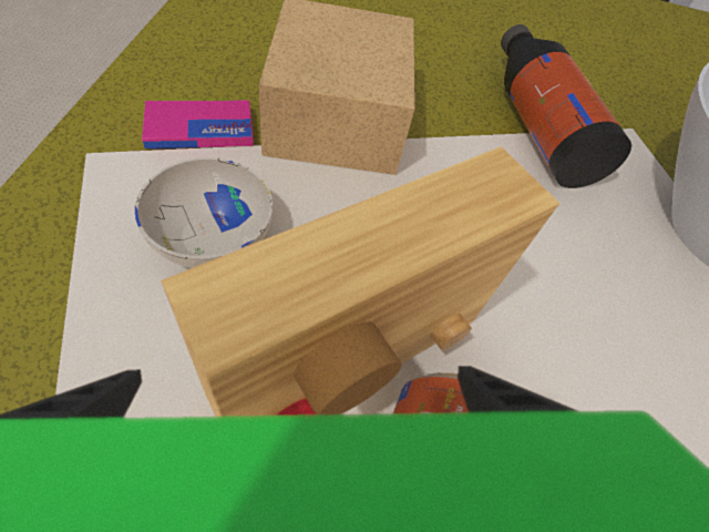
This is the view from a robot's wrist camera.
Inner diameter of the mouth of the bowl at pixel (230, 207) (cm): 8.4
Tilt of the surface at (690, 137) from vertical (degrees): 23
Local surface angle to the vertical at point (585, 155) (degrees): 0
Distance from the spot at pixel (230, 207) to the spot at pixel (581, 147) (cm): 28.2
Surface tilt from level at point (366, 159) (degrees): 90
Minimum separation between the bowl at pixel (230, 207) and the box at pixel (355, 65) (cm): 4.8
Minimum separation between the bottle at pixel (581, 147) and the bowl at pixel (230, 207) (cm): 24.1
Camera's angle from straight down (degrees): 35
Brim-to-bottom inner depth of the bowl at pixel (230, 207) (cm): 3.3
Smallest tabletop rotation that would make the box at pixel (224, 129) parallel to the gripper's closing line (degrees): 9
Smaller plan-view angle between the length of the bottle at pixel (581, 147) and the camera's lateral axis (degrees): 80
